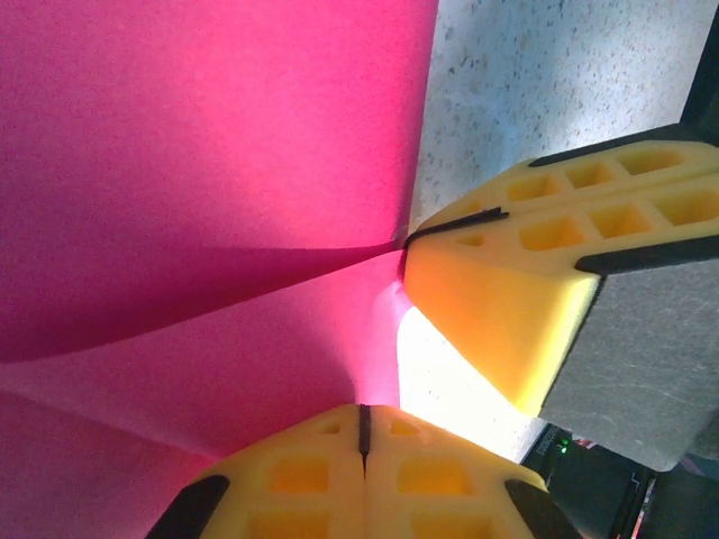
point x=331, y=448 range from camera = 3 in
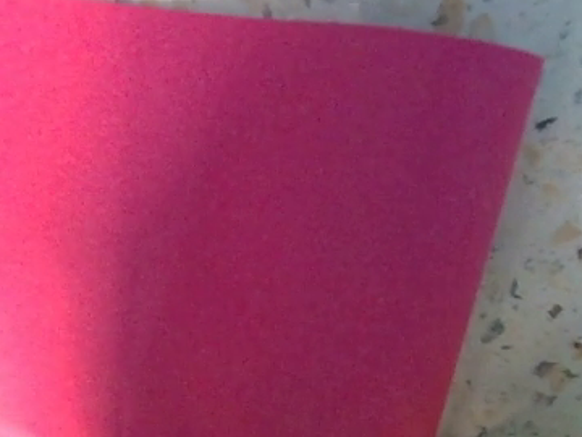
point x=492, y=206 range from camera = 3 in
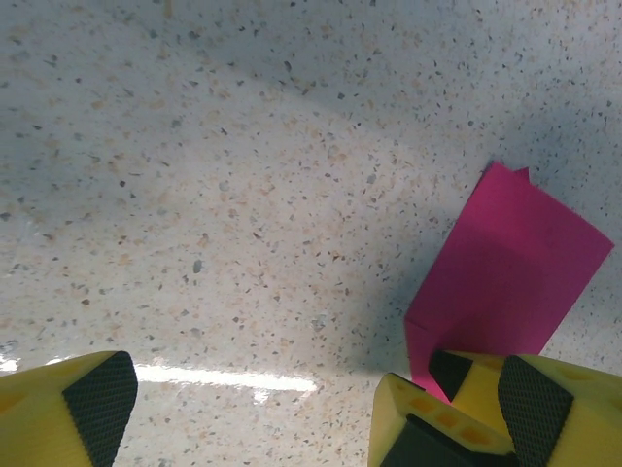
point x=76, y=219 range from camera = 5 in
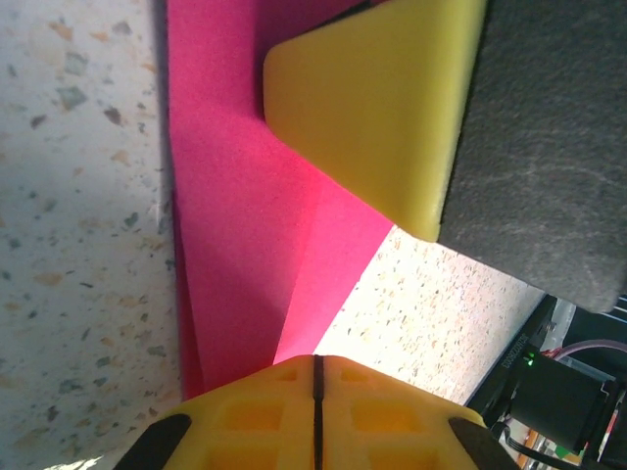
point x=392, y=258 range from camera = 5 in
